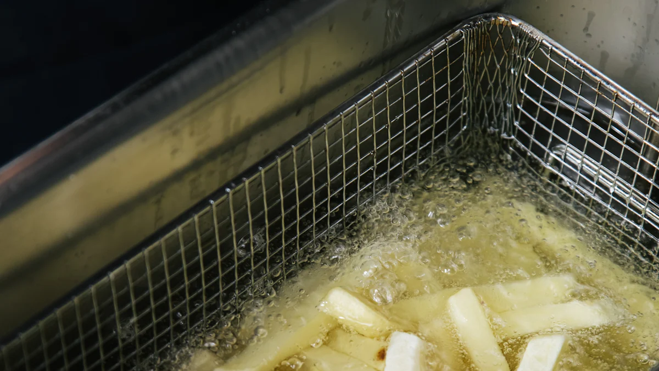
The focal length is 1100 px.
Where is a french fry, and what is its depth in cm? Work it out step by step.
Location: (491, 296)
Opposite edges: (389, 311), (576, 286)
Span in pixels = sqrt((576 - 389)^2 + (311 - 286)^2) = 189 px
True span ≈ 7.0 cm
Depth = focal length * true span / span in pixels = 1100 * 7.0 / 189 = 40.7 cm
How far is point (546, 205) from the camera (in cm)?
45.2
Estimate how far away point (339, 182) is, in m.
0.442
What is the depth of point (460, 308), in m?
0.392
